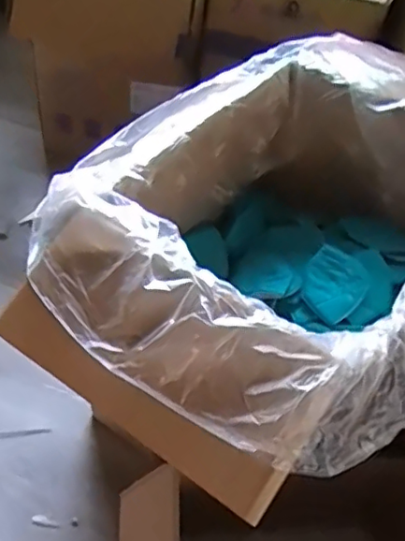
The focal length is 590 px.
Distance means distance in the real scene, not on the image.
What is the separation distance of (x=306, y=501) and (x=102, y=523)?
1.204 ft

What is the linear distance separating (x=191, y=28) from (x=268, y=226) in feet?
2.003

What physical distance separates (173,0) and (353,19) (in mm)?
425

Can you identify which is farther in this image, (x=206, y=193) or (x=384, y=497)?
(x=206, y=193)

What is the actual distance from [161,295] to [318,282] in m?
0.410

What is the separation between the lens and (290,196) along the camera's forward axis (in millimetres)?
1205

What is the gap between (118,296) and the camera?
0.698 meters

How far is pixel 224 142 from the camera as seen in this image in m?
1.034

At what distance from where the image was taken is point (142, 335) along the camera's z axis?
0.682 metres

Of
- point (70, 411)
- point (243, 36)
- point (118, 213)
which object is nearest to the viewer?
point (118, 213)

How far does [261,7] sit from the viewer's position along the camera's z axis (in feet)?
4.781

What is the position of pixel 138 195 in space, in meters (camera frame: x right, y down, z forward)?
(-0.093, -0.109, 0.849)

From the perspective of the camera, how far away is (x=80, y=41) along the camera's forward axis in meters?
1.481

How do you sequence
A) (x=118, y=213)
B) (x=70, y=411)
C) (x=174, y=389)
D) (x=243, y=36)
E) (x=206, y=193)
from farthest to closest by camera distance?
(x=243, y=36)
(x=70, y=411)
(x=206, y=193)
(x=118, y=213)
(x=174, y=389)

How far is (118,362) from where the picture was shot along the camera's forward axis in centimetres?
67.1

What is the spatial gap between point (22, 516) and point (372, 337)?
72.9cm

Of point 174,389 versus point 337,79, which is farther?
point 337,79

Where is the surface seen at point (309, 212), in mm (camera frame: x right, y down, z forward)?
(213, -117, 1203)

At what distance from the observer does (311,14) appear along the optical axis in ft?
4.728

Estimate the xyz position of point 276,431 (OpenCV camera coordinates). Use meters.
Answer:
(0.076, 0.167, 0.607)

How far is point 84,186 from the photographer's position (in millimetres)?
779

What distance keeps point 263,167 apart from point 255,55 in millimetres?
210

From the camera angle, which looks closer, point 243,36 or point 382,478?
point 382,478
